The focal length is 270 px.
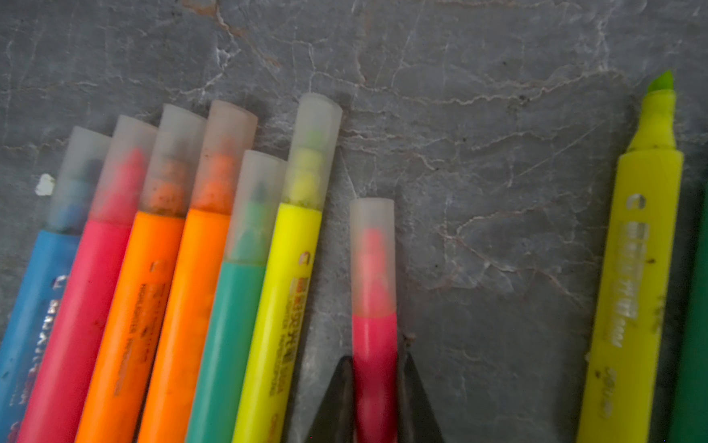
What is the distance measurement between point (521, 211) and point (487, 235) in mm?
14

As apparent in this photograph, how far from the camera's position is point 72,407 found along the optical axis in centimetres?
10.2

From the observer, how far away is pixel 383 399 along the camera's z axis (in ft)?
0.27

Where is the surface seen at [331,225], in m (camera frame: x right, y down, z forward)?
(-0.008, 0.001, 0.103)

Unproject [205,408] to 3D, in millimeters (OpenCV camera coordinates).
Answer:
(-47, 56, 93)

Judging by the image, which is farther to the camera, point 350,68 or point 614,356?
point 350,68

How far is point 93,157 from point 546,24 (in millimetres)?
169

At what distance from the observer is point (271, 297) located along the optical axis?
0.300ft

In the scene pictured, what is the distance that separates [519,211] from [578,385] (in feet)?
0.19

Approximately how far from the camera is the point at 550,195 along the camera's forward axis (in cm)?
9.2

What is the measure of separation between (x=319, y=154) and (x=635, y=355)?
112 mm

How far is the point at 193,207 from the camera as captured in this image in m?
0.10

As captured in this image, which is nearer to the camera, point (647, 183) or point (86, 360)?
point (647, 183)

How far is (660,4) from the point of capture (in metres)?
0.09

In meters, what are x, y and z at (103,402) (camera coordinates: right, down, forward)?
(-0.082, 0.055, 0.098)

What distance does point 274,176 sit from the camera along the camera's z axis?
9.6cm

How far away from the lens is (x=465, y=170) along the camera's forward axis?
0.316 ft

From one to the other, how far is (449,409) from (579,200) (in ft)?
0.27

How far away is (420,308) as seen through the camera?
0.318 feet

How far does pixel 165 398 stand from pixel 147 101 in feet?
0.34

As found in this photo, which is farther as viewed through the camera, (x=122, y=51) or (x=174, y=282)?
(x=122, y=51)
